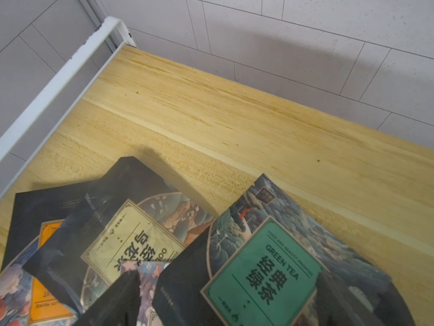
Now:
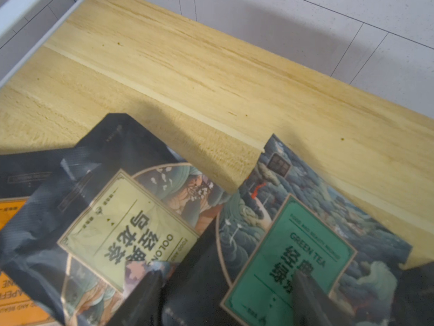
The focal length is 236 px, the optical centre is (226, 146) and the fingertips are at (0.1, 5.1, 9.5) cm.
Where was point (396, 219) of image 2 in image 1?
[364, 228]
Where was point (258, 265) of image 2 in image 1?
[236, 267]
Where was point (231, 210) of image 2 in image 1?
[222, 223]
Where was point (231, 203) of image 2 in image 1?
[222, 219]
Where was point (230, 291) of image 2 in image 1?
[210, 282]
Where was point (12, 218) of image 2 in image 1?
[48, 240]
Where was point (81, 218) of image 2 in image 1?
[100, 238]
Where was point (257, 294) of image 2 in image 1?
[233, 292]
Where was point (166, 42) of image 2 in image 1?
[173, 89]
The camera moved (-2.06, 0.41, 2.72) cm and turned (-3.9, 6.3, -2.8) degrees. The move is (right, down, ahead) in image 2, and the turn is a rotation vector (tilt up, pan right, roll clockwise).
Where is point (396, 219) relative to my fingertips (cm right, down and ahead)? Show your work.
Match in image 1: (364, 228)
Lens distortion: small
With the camera's turn undone = (364, 228) rotated by (3.9, -6.3, 2.8) degrees = (325, 212)
Shift in x = 325 − 396 = -71 px
Pixels from centre = 325 − 226 = 99 px
Depth = (focal length × move right − pixels from centre × move ahead) / shift = (236 × (-2.06) − 99 × 2.72) / (-71) = (-486.16 − 269.28) / (-71) = -755.44 / (-71) = 10.6 cm
Right of the camera ≈ 7.7 cm
Down from the camera ≈ 3.0 cm
Offset = (right, down, depth) − fingertips = (7.7, 3.0, 10.6) − (0.1, 5.1, 9.5) = (7.6, -2.1, 1.1) cm
If I closed now, would that point be between the fingertips? no
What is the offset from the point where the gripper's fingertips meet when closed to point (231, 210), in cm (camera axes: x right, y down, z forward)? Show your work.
Match in image 1: (222, 223)
Lens distortion: small
With the camera's turn undone = (222, 223) rotated by (3.9, -6.3, 2.8) degrees = (193, 205)
Shift in x = 193 − 231 = -38 px
Pixels from centre = 193 − 226 = -33 px
Depth = (focal length × move right − pixels from centre × move ahead) / shift = (236 × (-2.06) − (-33) × 2.72) / (-38) = (-486.16 − (-89.76)) / (-38) = -396.4 / (-38) = 10.4 cm
Right of the camera ≈ 0.2 cm
Down from the camera ≈ 2.6 cm
Offset = (right, down, depth) − fingertips = (0.2, 2.6, 10.4) − (0.1, 5.1, 9.5) = (0.1, -2.5, 0.9) cm
If I closed now, would that point be between the fingertips? no
